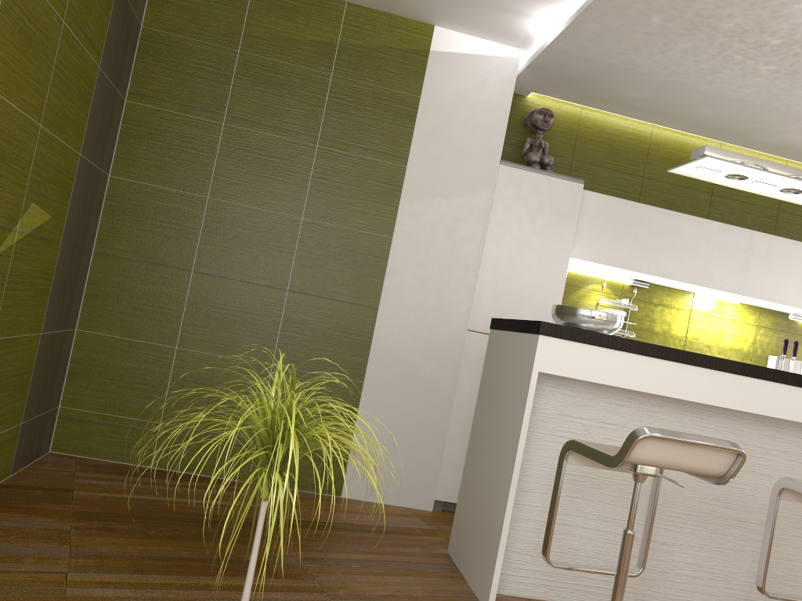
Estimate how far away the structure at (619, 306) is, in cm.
463.0
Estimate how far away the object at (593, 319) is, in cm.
308.0
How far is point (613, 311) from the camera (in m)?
4.56
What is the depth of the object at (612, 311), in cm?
458.7
